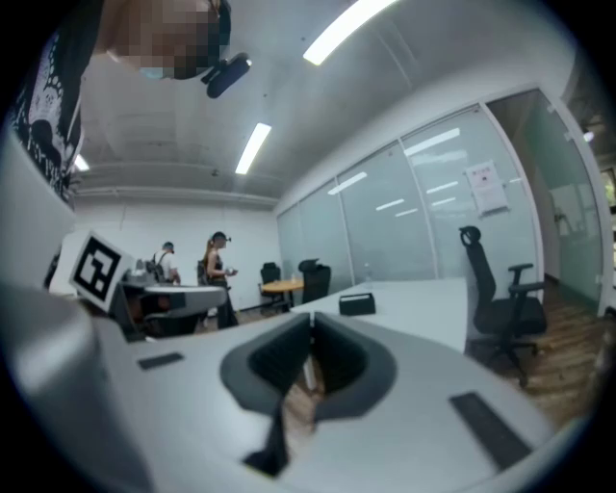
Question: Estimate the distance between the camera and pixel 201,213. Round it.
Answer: About 3.0 m.

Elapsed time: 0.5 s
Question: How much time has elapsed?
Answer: 0.5 s

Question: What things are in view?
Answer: There are people, desks, black chairs, a round table, glass partitions, ceiling lights, a black-and-white marker and gripper jaws.

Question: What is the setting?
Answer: It is an indoor office with glass partitions and white walls.

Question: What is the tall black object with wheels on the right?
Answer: An office chair

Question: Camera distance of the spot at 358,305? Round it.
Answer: About 0.7 m.

